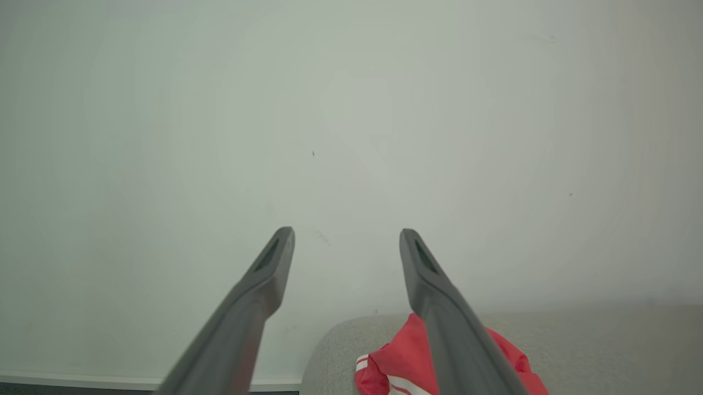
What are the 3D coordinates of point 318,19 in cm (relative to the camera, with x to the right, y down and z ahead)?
(-4.9, -34.0, 44.5)

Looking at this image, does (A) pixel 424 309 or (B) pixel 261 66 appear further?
(B) pixel 261 66

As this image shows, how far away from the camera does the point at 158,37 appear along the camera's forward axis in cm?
43.2

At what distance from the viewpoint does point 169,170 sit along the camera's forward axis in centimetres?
49.1

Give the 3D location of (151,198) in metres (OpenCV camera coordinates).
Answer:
(-0.371, -0.041, 0.501)

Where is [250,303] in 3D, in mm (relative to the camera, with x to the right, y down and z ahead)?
(-27, 23, 74)

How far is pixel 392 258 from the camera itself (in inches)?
22.60

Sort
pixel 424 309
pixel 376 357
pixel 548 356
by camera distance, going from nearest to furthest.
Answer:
pixel 424 309, pixel 376 357, pixel 548 356

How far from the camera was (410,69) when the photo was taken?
476 mm

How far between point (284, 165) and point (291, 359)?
0.45 meters

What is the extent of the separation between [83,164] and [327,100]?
0.46 m

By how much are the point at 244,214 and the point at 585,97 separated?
2.357 ft

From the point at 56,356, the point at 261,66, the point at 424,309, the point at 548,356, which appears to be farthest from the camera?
the point at 56,356

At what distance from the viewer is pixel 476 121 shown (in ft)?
1.67

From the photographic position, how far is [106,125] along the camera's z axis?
0.46 metres

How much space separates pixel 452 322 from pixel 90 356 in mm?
847

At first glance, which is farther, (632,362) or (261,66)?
(261,66)

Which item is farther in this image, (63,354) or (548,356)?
(63,354)

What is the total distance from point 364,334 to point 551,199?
491 millimetres

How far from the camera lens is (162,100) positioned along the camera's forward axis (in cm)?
45.9

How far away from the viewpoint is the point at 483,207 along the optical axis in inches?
21.90

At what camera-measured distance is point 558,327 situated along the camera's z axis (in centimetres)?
41.2

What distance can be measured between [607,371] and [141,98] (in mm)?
815
